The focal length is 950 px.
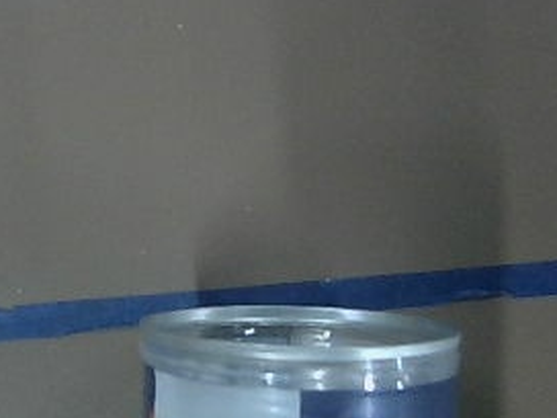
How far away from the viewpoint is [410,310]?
274mm

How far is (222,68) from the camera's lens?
267 mm

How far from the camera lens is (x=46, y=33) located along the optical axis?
26.1 cm

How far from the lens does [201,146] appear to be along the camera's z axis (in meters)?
0.266

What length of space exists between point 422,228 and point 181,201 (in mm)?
69

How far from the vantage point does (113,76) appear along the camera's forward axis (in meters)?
0.263

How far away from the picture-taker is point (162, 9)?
0.265m

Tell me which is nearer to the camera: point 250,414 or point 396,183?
point 250,414

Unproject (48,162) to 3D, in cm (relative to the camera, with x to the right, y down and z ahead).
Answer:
(-6.4, -1.3, 26.1)

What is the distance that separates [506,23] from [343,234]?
0.248ft

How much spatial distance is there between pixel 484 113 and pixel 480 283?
0.048 metres

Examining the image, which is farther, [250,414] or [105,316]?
[105,316]

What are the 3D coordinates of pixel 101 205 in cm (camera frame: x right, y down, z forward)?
(-5.0, -0.1, 26.3)

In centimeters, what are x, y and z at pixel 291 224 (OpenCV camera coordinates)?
(0.4, 0.4, 26.9)

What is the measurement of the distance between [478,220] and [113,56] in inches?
4.44

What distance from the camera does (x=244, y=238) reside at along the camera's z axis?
26.8cm

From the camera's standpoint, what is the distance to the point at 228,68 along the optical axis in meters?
0.267

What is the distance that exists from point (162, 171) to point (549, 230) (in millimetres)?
111

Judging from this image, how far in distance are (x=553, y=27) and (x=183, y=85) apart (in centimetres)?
10.6

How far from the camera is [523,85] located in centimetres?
27.7
